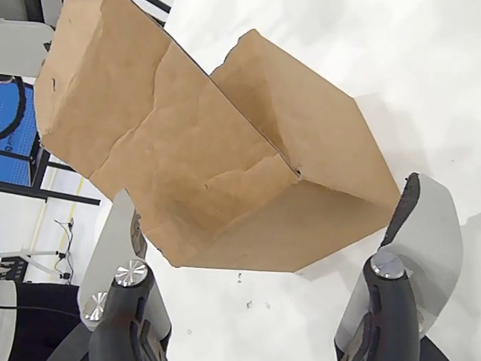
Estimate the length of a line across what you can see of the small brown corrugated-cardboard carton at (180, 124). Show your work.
Physical size ≈ 16.2 cm
Edges: (54, 36), (351, 243)
Apparent size = √((351 - 54)² + (243 - 36)²) = 362 px
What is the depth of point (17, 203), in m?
2.773
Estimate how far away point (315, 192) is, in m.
0.118
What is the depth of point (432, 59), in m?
0.163
